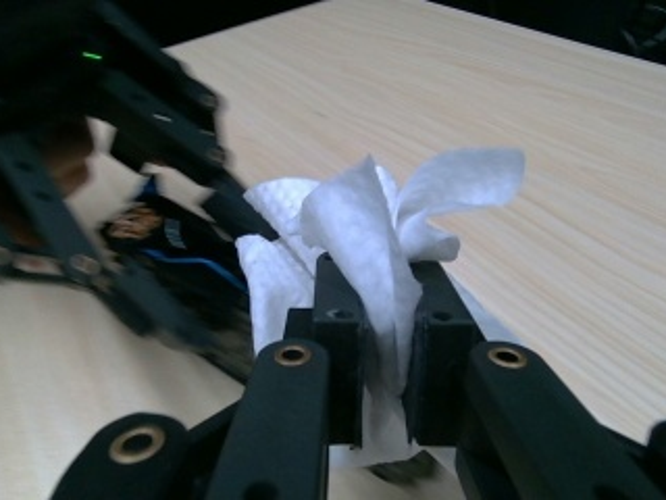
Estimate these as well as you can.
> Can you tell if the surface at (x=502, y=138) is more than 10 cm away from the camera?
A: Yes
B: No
A
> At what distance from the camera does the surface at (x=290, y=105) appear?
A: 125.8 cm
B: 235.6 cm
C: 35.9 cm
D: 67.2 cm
C
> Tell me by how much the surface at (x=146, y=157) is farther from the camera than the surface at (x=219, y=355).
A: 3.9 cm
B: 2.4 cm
B
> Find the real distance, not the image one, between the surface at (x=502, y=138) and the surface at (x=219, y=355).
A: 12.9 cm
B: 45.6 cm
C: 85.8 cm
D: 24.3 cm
D
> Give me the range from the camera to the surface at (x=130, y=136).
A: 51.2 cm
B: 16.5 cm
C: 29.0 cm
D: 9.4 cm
B
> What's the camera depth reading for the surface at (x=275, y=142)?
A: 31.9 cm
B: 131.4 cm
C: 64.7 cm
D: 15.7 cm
A
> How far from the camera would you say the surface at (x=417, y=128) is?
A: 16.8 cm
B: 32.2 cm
B
